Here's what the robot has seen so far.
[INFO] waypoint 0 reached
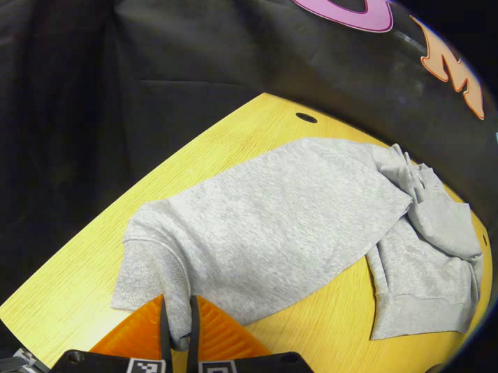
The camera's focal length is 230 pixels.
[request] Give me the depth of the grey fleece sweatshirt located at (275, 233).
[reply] Roughly 0.186 meters
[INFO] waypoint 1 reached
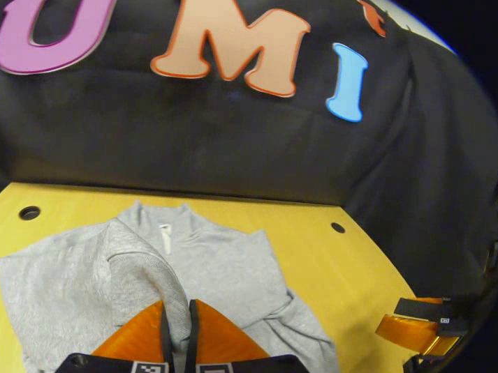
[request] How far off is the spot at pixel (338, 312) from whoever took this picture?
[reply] Roughly 0.325 meters
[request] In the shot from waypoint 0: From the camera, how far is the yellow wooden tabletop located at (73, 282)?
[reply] Roughly 0.111 meters
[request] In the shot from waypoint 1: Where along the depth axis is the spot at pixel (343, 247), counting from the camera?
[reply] Roughly 0.534 meters
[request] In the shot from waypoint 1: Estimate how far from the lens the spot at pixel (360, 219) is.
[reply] Roughly 0.692 meters
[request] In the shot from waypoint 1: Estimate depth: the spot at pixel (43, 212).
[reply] Roughly 0.295 meters
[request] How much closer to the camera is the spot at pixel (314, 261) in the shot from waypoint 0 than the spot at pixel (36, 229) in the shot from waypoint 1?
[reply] 0.075 meters
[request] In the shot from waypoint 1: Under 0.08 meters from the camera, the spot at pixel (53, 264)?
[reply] No
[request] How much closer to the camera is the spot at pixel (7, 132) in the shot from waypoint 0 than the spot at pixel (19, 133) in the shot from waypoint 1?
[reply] 0.060 meters
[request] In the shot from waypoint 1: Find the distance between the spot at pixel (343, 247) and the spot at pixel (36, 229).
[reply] Roughly 0.692 meters
